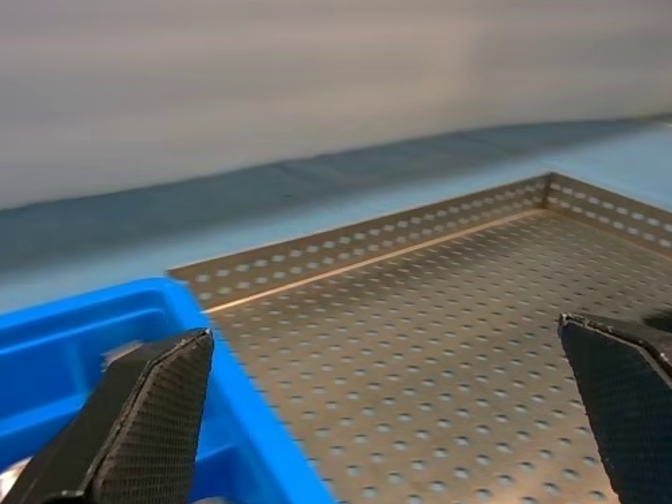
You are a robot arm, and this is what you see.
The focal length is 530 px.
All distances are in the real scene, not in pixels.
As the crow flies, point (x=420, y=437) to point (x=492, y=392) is 5.8 centimeters.
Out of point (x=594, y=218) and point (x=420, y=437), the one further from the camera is point (x=594, y=218).
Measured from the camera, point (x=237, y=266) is 38.5 centimeters away.
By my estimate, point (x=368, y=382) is 31.1 centimeters from the camera.
